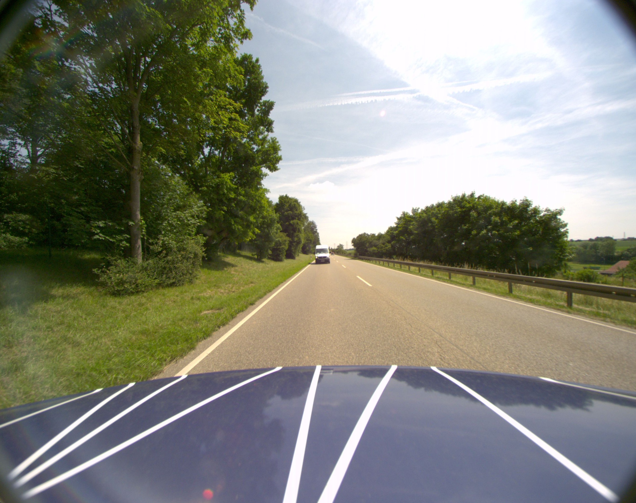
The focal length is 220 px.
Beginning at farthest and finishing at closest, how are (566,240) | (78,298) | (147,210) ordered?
(566,240) → (147,210) → (78,298)

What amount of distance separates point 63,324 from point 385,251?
4176 centimetres

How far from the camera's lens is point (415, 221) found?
112 feet

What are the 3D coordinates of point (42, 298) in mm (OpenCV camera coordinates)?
(-8334, 1327, 6733)

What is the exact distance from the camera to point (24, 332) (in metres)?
5.08

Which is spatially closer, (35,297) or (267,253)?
(35,297)

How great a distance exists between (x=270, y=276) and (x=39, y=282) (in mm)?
10776

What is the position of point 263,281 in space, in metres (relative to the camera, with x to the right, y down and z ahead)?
(-3.38, 1.67, 13.62)

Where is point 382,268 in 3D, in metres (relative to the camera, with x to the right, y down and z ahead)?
(6.25, 1.44, 22.01)

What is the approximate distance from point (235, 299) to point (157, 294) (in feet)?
12.2

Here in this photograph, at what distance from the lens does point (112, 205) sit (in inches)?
742

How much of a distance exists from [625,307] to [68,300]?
48.9 feet

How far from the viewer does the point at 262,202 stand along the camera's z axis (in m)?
20.1

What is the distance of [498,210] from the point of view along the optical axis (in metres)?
22.9

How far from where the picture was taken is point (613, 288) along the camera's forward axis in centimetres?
2667

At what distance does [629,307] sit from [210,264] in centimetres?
2085

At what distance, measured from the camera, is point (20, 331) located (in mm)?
5097

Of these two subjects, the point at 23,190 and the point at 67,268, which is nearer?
the point at 67,268

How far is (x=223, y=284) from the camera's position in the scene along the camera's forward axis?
12.6 metres

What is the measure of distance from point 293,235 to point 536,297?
42.1m

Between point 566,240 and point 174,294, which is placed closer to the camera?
point 174,294

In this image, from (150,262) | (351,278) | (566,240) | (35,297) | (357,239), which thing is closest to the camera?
(35,297)

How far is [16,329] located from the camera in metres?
5.01
